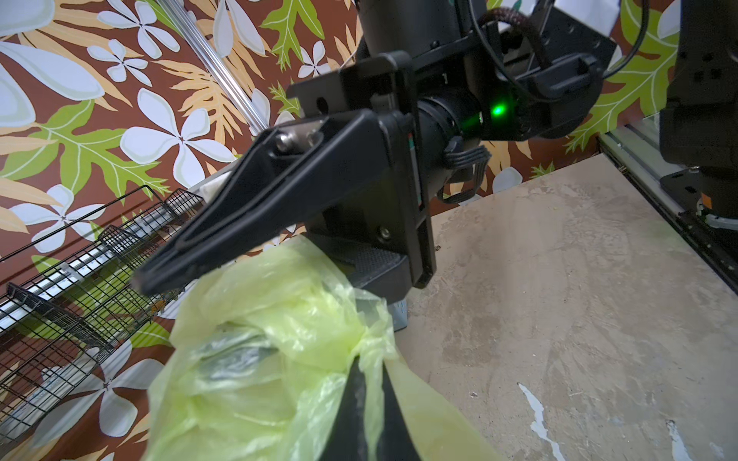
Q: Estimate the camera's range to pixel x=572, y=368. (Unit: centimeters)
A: About 27.5 centimeters.
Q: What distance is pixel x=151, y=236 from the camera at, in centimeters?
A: About 49.3 centimeters.
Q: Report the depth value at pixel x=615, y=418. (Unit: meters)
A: About 0.230 meters.
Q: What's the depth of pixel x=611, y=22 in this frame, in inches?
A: About 6.3 inches.
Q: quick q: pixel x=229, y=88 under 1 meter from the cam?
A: Yep.
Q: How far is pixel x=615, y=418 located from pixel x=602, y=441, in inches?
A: About 0.9 inches.
